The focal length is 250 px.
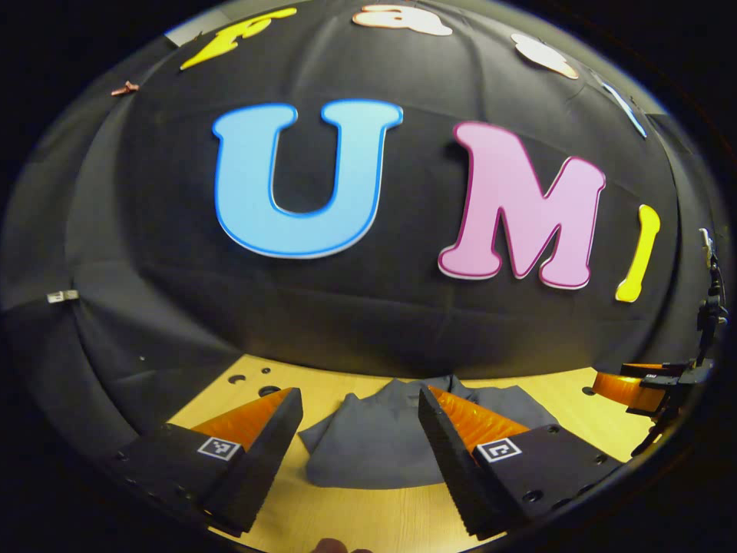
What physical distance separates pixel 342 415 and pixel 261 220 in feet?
1.383

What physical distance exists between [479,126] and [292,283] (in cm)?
45.0

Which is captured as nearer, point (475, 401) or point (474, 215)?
point (474, 215)

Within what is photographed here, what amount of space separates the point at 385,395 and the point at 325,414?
0.131 meters

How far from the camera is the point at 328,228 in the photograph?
0.373m

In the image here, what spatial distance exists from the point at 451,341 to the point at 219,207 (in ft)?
1.732

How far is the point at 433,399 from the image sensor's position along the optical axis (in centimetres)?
12.5

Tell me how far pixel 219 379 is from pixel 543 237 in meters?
0.761

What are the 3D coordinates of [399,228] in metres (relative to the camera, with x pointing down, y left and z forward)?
(-0.084, -0.048, 0.372)

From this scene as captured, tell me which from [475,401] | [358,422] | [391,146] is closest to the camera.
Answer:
[391,146]

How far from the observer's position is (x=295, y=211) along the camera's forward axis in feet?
1.200

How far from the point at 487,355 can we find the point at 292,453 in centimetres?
44.7

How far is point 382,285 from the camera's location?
414 millimetres

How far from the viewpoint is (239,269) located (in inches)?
16.64

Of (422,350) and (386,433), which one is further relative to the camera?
(422,350)

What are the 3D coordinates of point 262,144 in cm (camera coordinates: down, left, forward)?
(-25.0, 17.2, 32.5)

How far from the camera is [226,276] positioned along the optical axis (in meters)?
0.432

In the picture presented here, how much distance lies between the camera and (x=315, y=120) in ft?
1.024

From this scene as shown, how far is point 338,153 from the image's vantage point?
0.331 m

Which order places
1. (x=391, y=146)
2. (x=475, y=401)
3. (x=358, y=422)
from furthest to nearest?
(x=475, y=401), (x=358, y=422), (x=391, y=146)

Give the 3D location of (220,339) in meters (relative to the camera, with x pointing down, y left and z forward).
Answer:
(0.183, 0.382, 0.536)

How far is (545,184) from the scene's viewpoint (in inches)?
12.48
